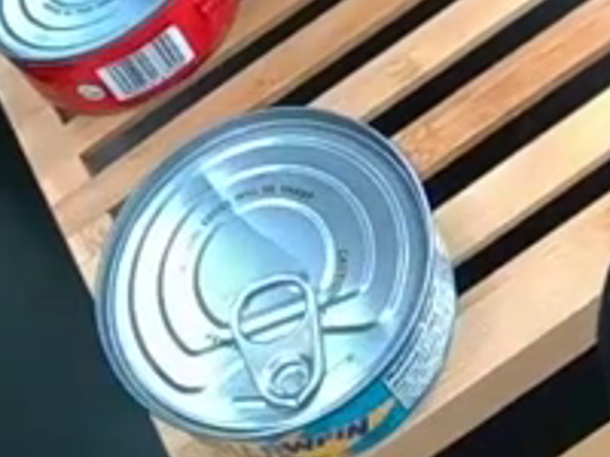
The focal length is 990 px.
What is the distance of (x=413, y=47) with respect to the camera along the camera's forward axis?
0.972 ft

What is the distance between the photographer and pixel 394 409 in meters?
0.236

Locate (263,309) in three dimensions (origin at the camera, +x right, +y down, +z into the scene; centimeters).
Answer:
(-1.0, 1.9, 23.6)

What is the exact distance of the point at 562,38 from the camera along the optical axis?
0.282 m

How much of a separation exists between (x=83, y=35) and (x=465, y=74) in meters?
0.117

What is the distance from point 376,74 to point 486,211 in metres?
0.058

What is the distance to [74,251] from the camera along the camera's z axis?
303mm

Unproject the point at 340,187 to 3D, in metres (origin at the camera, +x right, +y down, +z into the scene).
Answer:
(0.008, -0.010, 0.244)

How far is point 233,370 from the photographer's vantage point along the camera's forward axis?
23.3cm

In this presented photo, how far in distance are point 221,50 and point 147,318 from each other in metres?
0.108

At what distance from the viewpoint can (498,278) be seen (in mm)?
256

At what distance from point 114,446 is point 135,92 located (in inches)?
8.29

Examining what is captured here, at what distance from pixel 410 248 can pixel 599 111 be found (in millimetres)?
74

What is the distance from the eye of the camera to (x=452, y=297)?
0.810ft

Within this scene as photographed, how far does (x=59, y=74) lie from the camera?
305 millimetres

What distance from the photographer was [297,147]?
25.2 centimetres

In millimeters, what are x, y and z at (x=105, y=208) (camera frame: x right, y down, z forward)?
(-63, -6, 306)
